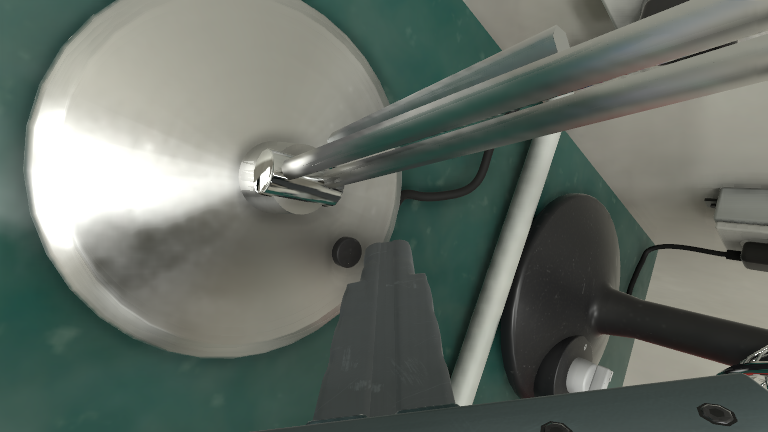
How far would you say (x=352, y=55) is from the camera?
21.1 cm

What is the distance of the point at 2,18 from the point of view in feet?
0.466

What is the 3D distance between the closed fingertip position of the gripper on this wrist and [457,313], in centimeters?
12.9

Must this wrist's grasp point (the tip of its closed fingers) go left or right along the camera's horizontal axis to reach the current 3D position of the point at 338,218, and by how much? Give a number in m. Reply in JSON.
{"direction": "left", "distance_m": 0.026}

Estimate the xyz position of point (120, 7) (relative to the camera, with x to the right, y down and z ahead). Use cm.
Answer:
(-9.4, -7.5, 15.0)

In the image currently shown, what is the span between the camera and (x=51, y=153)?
0.461ft

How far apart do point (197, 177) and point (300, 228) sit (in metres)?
0.052

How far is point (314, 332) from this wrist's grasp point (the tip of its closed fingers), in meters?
0.065

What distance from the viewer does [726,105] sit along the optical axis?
0.354 meters

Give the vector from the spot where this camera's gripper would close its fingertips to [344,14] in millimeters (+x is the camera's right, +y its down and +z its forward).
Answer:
(-25, -133, 20)

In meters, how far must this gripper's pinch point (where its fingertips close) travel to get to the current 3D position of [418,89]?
0.122

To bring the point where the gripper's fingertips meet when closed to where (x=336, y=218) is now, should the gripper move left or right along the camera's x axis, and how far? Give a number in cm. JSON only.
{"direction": "left", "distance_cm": 2.7}

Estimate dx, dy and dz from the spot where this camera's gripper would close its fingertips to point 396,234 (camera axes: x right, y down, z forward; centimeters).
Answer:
(0.5, -1.2, 6.0)

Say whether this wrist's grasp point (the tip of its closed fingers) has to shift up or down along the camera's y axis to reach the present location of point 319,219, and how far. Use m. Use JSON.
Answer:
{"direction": "up", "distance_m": 0.022}

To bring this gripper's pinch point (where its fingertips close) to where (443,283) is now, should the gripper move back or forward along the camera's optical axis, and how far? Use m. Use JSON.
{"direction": "forward", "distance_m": 0.094}

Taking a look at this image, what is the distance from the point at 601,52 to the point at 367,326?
0.302 ft

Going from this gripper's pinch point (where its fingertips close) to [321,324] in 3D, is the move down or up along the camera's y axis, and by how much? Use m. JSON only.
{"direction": "down", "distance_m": 0.033}

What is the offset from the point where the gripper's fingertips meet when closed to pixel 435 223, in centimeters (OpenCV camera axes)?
(3.2, -1.9, 8.2)

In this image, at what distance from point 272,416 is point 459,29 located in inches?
10.47

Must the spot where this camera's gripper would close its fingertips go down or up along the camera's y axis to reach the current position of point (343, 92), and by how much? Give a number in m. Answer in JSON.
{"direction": "up", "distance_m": 0.085}
